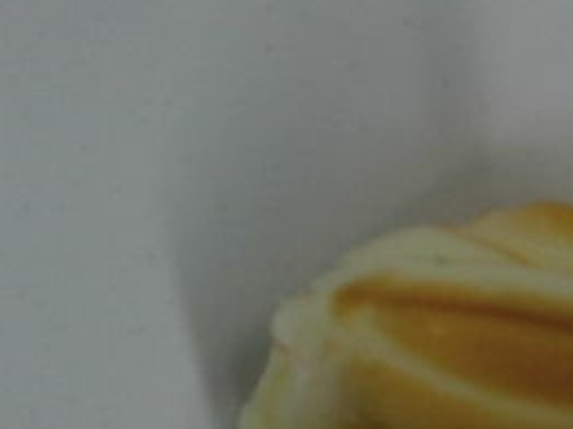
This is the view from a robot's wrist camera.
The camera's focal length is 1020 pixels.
viewer distance to pixel <65, 342> (metres) = 0.150
pixel <283, 172> camera range (metres) = 0.141
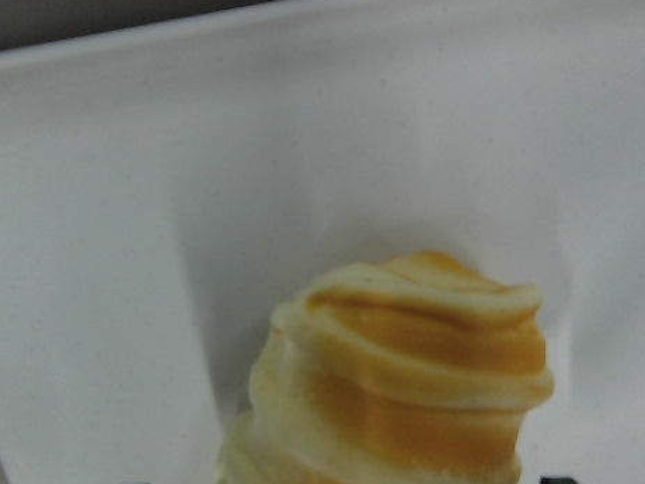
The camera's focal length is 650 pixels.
viewer distance to pixel <581, 368> (metres) = 0.179
pixel <285, 291> camera range (metres) = 0.160
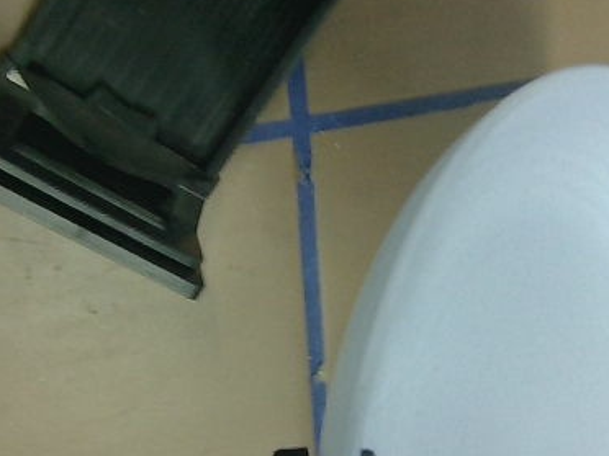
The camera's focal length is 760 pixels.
viewer distance to pixel <519, 49> (metres) = 0.412
pixel <354, 376> camera range (metres) = 0.138
